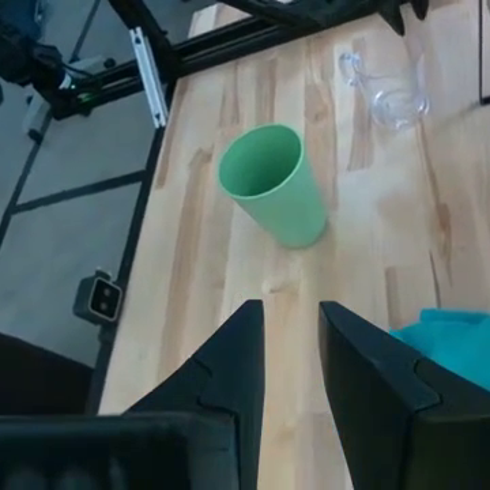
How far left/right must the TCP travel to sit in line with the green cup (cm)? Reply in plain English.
To line the gripper up with the green cup, it needs to move 0.4 cm left.
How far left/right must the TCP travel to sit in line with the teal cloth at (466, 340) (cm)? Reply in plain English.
To line the gripper up with the teal cloth, it needs to move 14.1 cm right.
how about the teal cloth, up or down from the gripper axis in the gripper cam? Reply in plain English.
Aiming the end effector at the teal cloth requires, in the camera image, a move down.
